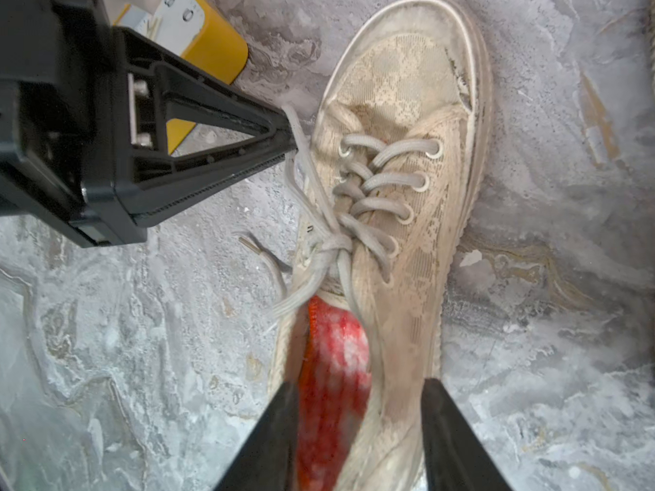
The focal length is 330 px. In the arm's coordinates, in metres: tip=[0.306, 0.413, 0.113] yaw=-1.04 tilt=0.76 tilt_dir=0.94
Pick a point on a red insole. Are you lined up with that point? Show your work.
Red insole: at (334, 370)
Going straight down, the gripper lands at: (388, 379)
Error right in the picture ~ -0.029 m
Error up in the picture ~ -0.003 m
Picture right, in the arm's axes = (cos(yaw), sin(yaw)) = (cos(-1.04), sin(-1.04)) = (0.506, -0.862)
Picture up, in the arm's axes = (-sin(yaw), cos(yaw)) = (0.862, 0.506)
Move = error right * picture right + error up * picture up = -0.029 * (0.506, -0.862) + (-0.003) * (0.862, 0.506) = (-0.017, 0.023) m
Goal = tip + move = (0.306, 0.413) + (-0.017, 0.023) = (0.289, 0.436) m
Distance to move = sqrt((-0.017)**2 + 0.023**2) = 0.029 m
Lined up (within 0.02 m)? 0.029 >= 0.02, so no
